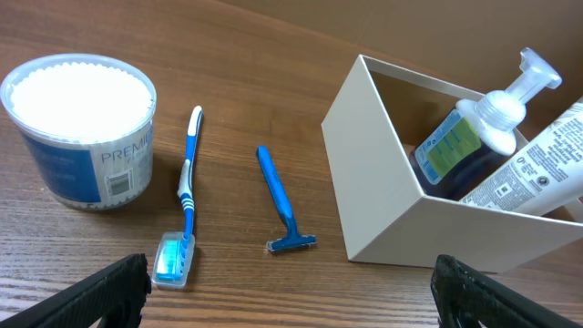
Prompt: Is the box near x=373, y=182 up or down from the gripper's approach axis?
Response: down

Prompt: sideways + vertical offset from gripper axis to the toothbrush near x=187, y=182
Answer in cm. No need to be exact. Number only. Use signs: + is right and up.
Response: (-9, -5)

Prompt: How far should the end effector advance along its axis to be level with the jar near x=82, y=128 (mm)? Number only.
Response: 94

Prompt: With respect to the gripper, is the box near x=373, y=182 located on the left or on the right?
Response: right

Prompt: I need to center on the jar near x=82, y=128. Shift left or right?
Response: left

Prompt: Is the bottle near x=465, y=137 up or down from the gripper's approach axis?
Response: down

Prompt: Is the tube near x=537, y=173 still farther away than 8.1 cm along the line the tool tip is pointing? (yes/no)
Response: yes

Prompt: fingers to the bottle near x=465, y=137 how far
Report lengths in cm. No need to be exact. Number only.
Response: 29

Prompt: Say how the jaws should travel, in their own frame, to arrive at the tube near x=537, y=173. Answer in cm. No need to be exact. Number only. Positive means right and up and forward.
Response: (21, -4, 15)

